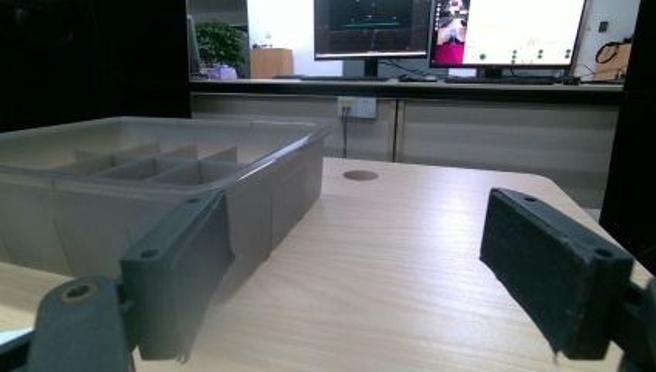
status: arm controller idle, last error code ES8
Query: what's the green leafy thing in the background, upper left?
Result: a potted plant
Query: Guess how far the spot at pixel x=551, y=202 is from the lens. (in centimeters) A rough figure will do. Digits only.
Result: 37
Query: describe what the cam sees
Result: Two dark gripper fingers reach over a light wood-grain table with a translucent grey divided container on the left, and a desk with monitors stands in the background.
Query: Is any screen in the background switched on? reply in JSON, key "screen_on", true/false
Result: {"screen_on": true}
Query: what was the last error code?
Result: The last error code was ES8.
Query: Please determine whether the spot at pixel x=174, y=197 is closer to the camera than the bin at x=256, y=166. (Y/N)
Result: Y
